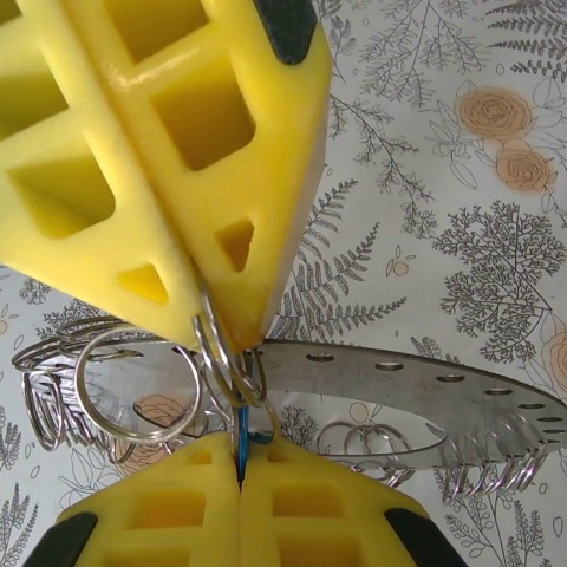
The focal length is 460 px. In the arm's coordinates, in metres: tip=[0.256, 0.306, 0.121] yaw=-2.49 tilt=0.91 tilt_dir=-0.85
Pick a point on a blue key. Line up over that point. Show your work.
Blue key: at (242, 443)
Where the gripper would land: (259, 487)
Gap right in the image ≈ 0.001 m
Gap up in the image ≈ 0.002 m
Image right, in the arm's axes = (cos(yaw), sin(yaw)) = (cos(-2.49), sin(-2.49)) = (-0.795, -0.606)
Image up, in the arm's axes = (-sin(yaw), cos(yaw)) = (0.606, -0.795)
Move = gap right · image right + gap up · image up = 0.001 · (-0.795, -0.606) + 0.002 · (0.606, -0.795) = (0.000, -0.002) m
Target = tip + move = (0.256, 0.306) + (0.000, -0.002) = (0.256, 0.304) m
Distance to move = √(0.000² + (-0.002)²) = 0.002 m
Lined up before moving (within 0.02 m)? 0.002 < 0.02, so yes
